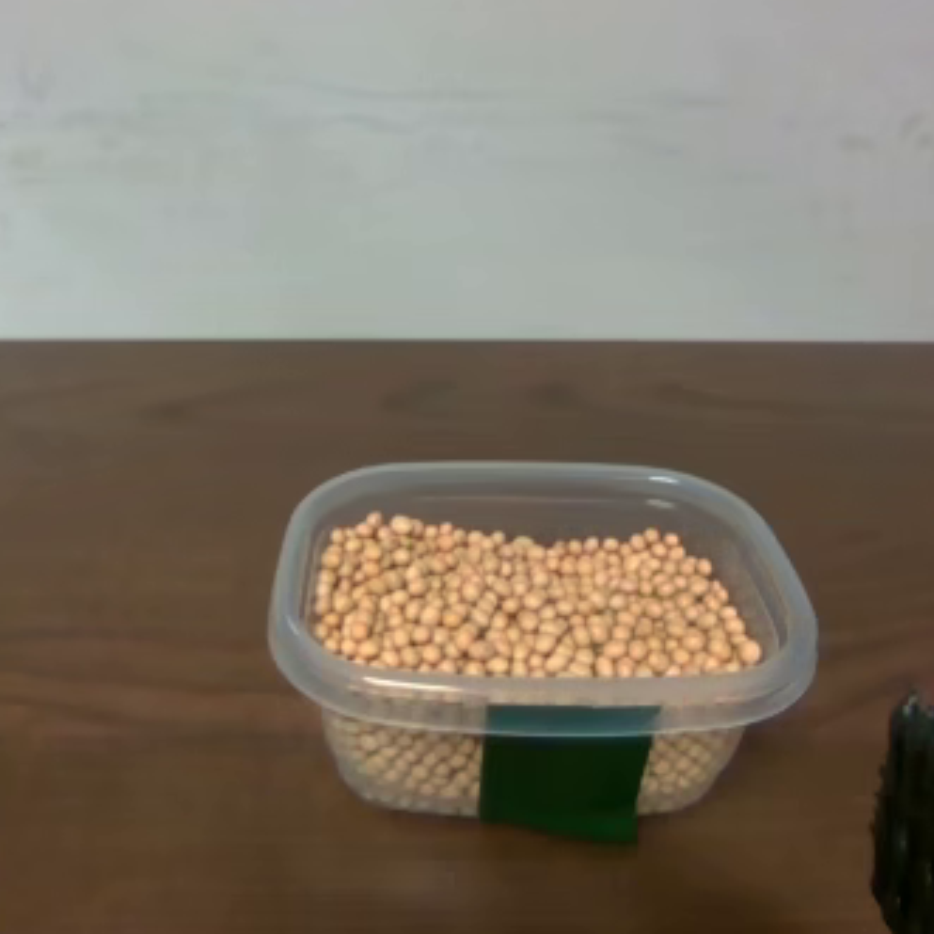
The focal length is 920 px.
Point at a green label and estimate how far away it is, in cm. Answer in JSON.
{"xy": [560, 783], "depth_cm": 26.6}
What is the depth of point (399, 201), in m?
0.570
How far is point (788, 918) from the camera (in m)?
0.260
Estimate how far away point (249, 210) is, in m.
0.571
